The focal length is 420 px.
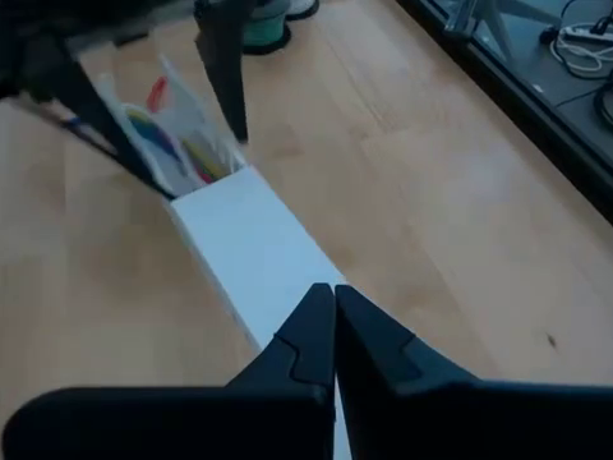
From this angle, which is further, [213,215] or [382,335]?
[213,215]

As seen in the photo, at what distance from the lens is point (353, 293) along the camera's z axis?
99 millimetres

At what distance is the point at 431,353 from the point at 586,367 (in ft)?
0.705

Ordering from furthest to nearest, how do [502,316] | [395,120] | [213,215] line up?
[395,120]
[502,316]
[213,215]

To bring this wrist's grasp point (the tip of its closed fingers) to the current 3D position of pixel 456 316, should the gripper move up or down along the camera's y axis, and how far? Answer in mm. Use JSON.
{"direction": "down", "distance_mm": 31}

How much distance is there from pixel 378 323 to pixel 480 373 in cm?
17.6

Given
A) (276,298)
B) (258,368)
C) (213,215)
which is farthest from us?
(213,215)

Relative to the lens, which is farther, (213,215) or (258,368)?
(213,215)

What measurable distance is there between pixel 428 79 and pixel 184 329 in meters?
0.298

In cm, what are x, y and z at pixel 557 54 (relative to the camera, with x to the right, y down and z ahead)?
(106.9, -74.9, 180.4)

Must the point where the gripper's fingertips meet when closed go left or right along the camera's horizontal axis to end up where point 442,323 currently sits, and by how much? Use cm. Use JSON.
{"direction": "right", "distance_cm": 7.2}

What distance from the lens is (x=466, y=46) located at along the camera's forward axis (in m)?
0.377

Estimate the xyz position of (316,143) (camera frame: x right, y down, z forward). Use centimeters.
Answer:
(0.7, -6.7, 32.5)

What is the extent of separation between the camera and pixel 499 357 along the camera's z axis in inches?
9.12

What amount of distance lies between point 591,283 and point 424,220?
0.107 metres

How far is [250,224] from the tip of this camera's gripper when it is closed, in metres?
0.112

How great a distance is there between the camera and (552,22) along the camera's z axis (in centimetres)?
193.3

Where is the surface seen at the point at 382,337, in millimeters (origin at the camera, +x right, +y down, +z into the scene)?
(13, 19, 74)

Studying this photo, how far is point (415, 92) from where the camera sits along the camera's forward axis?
0.366 m

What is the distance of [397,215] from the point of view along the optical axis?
0.942 feet

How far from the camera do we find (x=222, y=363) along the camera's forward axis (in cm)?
22.4

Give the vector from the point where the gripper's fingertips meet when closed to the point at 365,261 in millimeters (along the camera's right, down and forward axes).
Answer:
(31, 1, 156)

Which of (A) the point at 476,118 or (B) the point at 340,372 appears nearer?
(B) the point at 340,372

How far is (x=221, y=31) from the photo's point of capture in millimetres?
233

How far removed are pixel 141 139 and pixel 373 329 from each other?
8.29 inches

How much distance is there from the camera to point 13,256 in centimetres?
25.8

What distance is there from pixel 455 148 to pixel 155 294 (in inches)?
9.58
